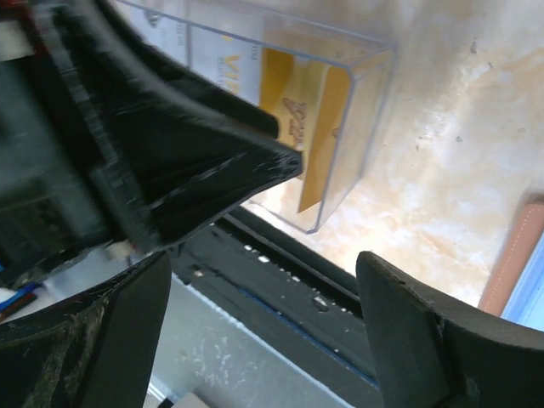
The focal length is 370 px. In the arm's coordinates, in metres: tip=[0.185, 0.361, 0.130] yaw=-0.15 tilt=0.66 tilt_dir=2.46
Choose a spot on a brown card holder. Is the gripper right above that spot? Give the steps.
Brown card holder: pixel (539, 212)
Going straight down, the gripper lands at: (368, 158)
Gap right in the picture ~ 0.094 m
Gap up in the picture ~ -0.003 m
Picture right, in the arm's axes = (cos(yaw), sin(yaw)) = (cos(-0.15), sin(-0.15)) = (0.989, -0.149)
Picture up, in the arm's axes = (-sin(yaw), cos(yaw)) = (0.149, 0.989)
Move = gap right * picture right + gap up * picture up = 0.094 * (0.989, -0.149) + (-0.003) * (0.149, 0.989) = (0.093, -0.017) m
Goal = tip + move = (0.185, 0.361) + (0.093, -0.017) = (0.278, 0.344) m
Length of the move = sqrt(0.093**2 + (-0.017)**2) = 0.095 m
Lined up (within 0.02 m)? 0.095 >= 0.02, so no
